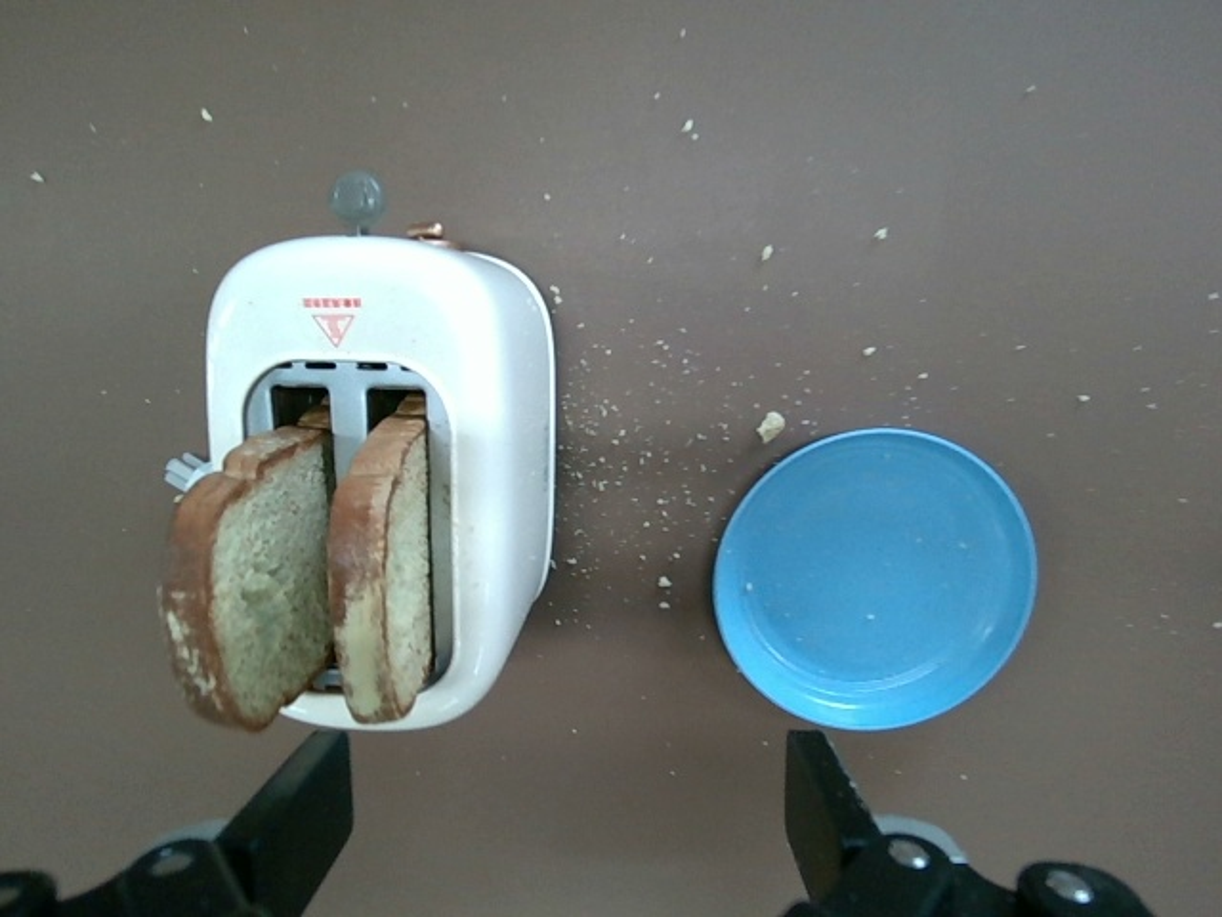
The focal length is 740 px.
**Give your best guess for how wide the blue plate at x=875, y=572 is. (in centimetres)**
19.8 centimetres

**What's farther from the viewpoint: the slice at x=243, y=587 or the blue plate at x=875, y=572?**
the blue plate

